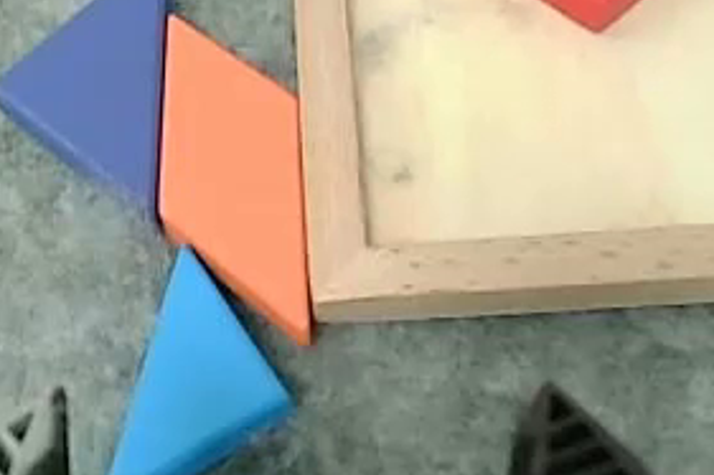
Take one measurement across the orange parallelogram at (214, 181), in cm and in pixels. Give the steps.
Actual size ≈ 2.5 cm
Opposite edges: (160, 185), (300, 176)
Apparent size = √((300 − 160)² + (185 − 176)²) = 140 px
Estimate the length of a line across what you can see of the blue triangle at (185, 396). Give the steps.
Actual size ≈ 2.3 cm
Opposite edges: (135, 380), (275, 426)
Apparent size = √((275 − 135)² + (426 − 380)²) = 147 px
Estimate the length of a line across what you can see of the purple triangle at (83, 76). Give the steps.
Actual size ≈ 3.1 cm
Opposite edges: (5, 71), (162, 82)
Apparent size = √((162 − 5)² + (82 − 71)²) = 157 px
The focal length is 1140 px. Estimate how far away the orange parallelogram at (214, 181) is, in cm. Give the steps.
Distance from the camera = focal length × actual size ÷ apparent size = 1140 × 2.5 ÷ 140 = 20.4 cm
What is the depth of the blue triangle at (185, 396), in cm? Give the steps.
Distance from the camera = focal length × actual size ÷ apparent size = 1140 × 2.3 ÷ 147 = 17.8 cm
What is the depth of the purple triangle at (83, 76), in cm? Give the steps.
Distance from the camera = focal length × actual size ÷ apparent size = 1140 × 3.1 ÷ 157 = 22.5 cm
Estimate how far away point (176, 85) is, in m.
0.215
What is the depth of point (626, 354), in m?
0.181
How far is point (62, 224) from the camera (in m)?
0.210
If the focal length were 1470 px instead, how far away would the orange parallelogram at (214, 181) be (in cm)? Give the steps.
Distance from the camera = focal length × actual size ÷ apparent size = 1470 × 2.5 ÷ 140 = 26.2 cm
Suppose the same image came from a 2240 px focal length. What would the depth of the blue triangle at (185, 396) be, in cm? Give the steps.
Distance from the camera = focal length × actual size ÷ apparent size = 2240 × 2.3 ÷ 147 = 35.0 cm
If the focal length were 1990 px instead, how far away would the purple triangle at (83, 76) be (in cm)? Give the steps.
Distance from the camera = focal length × actual size ÷ apparent size = 1990 × 3.1 ÷ 157 = 39.3 cm
